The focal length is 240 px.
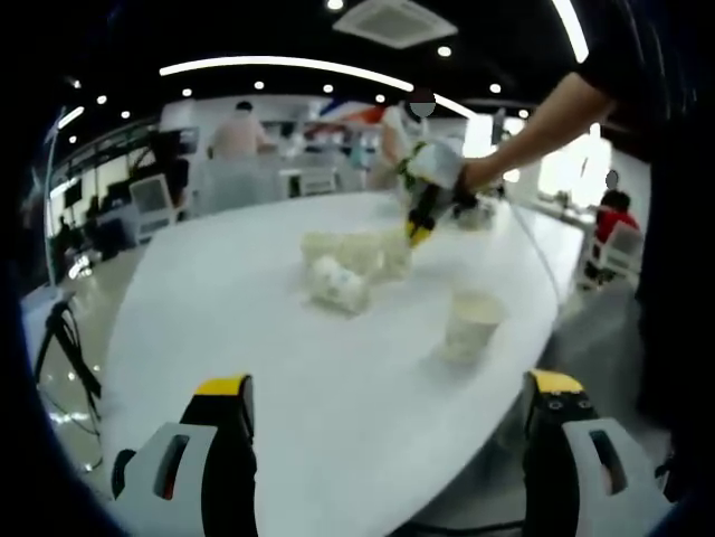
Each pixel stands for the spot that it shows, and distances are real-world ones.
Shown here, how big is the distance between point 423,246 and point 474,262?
0.148 meters

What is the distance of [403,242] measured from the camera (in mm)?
441

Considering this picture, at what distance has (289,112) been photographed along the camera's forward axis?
4001mm

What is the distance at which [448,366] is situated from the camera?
0.289 metres

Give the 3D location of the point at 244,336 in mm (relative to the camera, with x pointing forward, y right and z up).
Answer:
(300, -199, -90)

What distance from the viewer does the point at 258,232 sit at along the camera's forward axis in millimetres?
688

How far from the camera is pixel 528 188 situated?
13.971 ft

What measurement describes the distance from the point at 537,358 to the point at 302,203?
1112 mm

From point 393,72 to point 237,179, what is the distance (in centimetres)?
456.8

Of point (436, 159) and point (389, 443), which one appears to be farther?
point (436, 159)

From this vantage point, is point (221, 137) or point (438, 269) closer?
point (438, 269)

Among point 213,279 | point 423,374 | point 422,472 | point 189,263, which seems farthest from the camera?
point 189,263

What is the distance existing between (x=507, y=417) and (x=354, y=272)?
0.323 meters

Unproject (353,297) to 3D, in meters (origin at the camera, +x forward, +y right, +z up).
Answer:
(0.357, -0.039, -0.034)

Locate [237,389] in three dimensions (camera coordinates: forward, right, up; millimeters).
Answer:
(81, -62, -50)

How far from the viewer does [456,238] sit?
0.749 m

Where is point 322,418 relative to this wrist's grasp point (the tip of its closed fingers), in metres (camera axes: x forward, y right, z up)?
(0.086, -0.057, -0.100)

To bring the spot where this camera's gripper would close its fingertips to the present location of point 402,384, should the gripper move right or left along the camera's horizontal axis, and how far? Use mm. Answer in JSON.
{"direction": "right", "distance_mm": 30}

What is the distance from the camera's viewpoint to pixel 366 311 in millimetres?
383

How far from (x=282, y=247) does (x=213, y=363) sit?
0.388 m

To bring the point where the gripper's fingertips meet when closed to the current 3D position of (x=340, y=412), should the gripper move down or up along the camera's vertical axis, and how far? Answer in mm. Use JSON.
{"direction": "down", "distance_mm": 96}

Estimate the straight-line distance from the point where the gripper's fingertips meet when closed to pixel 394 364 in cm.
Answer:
17.8

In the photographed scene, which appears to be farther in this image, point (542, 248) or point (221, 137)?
point (221, 137)

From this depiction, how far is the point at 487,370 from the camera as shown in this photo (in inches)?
11.02

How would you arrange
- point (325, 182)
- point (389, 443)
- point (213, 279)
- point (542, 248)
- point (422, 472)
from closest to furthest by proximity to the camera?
point (422, 472) → point (389, 443) → point (213, 279) → point (542, 248) → point (325, 182)

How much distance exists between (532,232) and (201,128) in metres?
5.406

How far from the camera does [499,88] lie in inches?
128.00
